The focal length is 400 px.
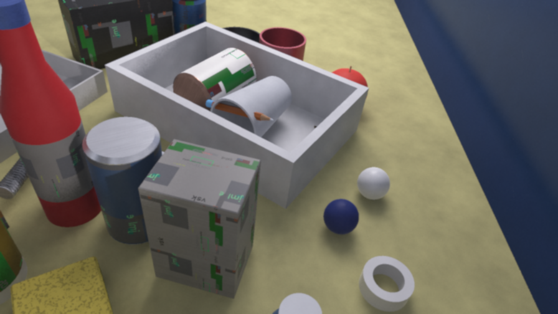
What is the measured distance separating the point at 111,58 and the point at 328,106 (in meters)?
0.369

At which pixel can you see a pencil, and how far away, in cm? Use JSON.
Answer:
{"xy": [236, 110], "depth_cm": 50.7}

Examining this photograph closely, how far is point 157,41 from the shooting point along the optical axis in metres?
0.694

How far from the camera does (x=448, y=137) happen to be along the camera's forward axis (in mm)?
614

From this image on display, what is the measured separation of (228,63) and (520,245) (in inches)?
18.36

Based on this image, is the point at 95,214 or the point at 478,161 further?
the point at 478,161

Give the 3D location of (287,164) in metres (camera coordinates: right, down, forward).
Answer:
(0.009, 0.008, 0.431)

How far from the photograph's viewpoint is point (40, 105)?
1.088ft

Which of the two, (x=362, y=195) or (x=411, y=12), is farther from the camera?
(x=411, y=12)

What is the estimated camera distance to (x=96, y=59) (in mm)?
646

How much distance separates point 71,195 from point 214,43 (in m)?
0.362

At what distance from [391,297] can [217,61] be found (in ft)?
1.251

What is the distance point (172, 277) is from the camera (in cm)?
38.4

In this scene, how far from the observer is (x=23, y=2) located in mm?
298

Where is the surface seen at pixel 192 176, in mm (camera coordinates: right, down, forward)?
(-70, 15, 322)

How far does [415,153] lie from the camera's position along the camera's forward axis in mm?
577

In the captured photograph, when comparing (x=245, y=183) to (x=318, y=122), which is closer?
(x=245, y=183)

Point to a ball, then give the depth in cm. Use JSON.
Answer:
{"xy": [340, 216], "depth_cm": 42.8}

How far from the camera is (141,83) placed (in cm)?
50.8

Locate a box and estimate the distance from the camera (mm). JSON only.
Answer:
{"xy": [201, 215], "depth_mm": 310}
